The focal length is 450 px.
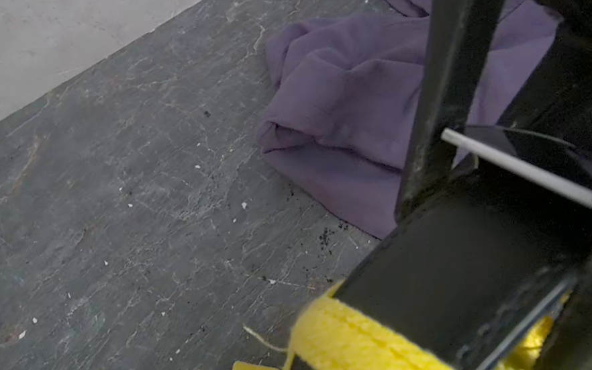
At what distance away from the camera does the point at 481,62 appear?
100 millimetres

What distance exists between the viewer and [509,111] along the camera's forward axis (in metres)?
0.12

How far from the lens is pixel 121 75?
0.54m

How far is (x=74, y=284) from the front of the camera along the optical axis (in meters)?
0.39

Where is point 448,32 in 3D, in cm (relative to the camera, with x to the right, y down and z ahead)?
(3.2, -2.9, 9.8)

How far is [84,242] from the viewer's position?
417 mm

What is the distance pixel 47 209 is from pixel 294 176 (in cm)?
25.2

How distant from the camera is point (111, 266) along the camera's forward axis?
0.40m

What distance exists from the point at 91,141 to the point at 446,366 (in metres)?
0.49

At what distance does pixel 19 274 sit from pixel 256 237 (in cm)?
22.4

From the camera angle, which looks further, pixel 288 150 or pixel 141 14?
pixel 141 14

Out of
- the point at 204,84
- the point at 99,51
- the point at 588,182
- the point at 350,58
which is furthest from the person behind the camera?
the point at 99,51

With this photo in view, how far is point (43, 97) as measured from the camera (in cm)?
54.3

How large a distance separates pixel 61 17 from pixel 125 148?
0.578 ft

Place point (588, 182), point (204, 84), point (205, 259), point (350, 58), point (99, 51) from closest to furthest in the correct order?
1. point (588, 182)
2. point (205, 259)
3. point (350, 58)
4. point (204, 84)
5. point (99, 51)

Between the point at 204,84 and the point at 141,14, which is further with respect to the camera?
the point at 141,14

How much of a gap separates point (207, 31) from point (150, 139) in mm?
157

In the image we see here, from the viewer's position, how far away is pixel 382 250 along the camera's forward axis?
0.09 metres

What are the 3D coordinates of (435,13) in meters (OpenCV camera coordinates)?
(0.030, -0.034, 0.101)

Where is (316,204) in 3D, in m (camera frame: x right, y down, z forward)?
(0.018, 0.018, 0.395)

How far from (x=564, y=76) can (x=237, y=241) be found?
0.30m

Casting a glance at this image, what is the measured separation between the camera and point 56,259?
16.20 inches

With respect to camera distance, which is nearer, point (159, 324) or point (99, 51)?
point (159, 324)
